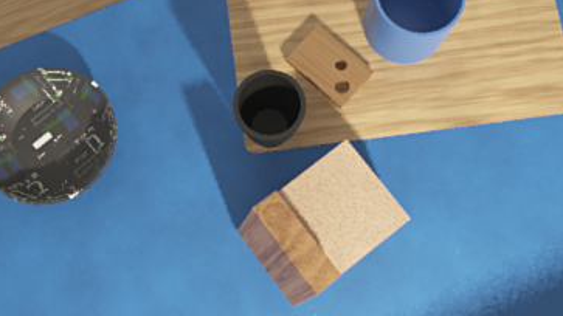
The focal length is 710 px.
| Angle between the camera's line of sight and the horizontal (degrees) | 80 |
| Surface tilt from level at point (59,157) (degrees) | 0 |
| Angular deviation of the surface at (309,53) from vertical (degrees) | 90 |
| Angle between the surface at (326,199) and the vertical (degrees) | 90 |
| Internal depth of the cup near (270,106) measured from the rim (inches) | 4 |
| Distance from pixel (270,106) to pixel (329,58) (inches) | 3 |
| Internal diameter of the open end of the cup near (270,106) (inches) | 2 |
